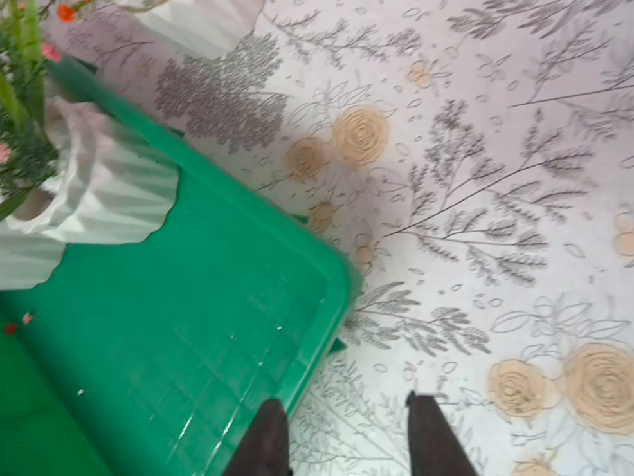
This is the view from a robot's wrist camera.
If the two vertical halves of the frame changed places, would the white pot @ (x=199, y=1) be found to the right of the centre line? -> Yes.
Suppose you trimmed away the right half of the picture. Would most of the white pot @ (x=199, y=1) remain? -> Yes.
